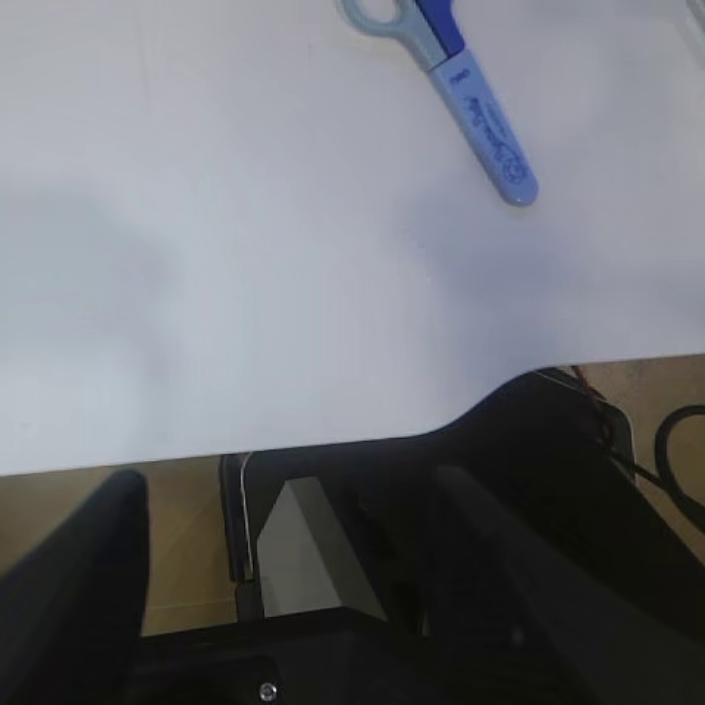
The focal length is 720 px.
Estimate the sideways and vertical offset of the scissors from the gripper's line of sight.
Right: 58 millimetres, then up: 81 millimetres
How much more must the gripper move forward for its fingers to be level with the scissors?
220 millimetres
